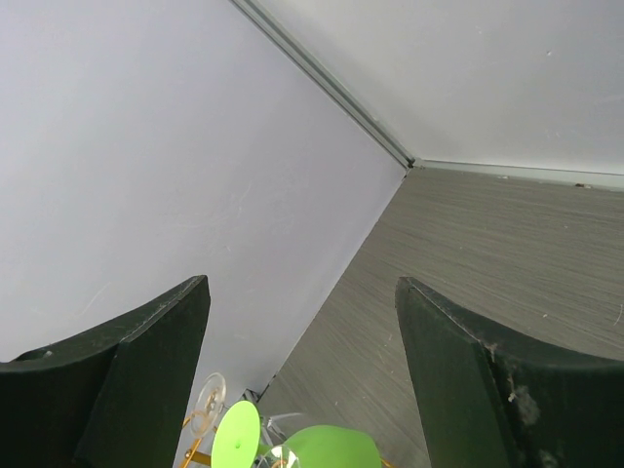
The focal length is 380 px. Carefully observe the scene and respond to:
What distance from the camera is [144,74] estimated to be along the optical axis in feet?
2.392

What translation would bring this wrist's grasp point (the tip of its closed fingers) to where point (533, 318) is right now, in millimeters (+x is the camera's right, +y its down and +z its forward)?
(329, 97, 397)

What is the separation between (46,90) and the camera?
2.207 feet

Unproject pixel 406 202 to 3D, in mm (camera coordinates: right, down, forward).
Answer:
(235, -86, 908)

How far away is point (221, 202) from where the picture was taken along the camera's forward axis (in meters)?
0.845

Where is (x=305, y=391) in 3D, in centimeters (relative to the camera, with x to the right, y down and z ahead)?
(-0.3, 33.1, 82.7)

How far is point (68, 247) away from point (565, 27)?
858mm

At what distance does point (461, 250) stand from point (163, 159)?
61.2 cm

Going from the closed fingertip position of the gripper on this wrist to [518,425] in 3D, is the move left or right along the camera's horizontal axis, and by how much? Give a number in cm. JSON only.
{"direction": "right", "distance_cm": 3.9}

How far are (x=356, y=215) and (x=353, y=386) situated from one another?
16.95 inches

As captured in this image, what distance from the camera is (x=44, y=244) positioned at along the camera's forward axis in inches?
28.57

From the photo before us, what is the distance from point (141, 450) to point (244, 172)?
31.15 inches

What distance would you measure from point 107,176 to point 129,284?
0.226 metres

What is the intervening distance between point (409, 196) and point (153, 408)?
0.870 m

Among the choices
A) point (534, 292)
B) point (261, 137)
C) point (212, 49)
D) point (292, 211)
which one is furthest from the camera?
point (292, 211)

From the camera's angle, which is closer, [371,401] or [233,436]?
[233,436]

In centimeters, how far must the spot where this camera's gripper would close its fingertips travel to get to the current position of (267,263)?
77.9

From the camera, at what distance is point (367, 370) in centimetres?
72.8

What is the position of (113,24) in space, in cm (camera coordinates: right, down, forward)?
(-35.3, -39.0, 69.1)

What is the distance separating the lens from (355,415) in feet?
2.277

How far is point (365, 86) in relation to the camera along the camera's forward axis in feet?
2.650

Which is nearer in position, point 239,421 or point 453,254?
point 239,421

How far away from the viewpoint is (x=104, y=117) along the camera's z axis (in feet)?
2.357

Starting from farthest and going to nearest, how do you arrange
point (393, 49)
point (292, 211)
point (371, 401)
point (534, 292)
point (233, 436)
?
point (292, 211)
point (371, 401)
point (393, 49)
point (534, 292)
point (233, 436)

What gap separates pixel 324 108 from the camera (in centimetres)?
89.0

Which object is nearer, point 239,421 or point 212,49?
point 239,421

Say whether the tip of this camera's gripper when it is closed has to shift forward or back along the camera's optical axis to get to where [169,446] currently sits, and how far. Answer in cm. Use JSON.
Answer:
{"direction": "back", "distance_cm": 4.1}
